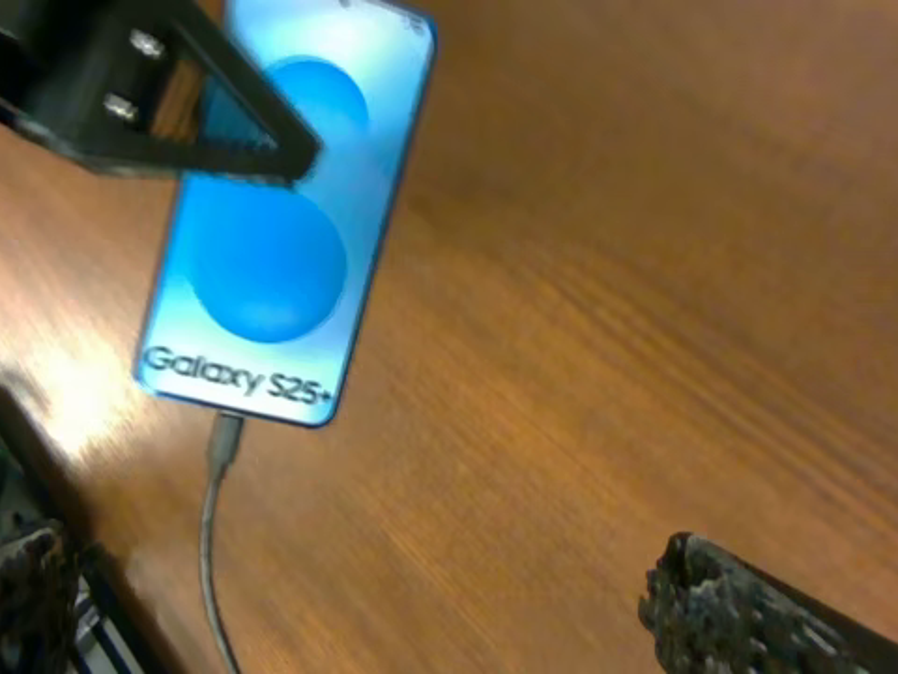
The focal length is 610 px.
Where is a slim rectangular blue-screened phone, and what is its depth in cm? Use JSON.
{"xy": [272, 246], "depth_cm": 21.9}
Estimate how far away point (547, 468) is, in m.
0.340
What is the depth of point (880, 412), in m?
0.305
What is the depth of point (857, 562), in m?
0.286
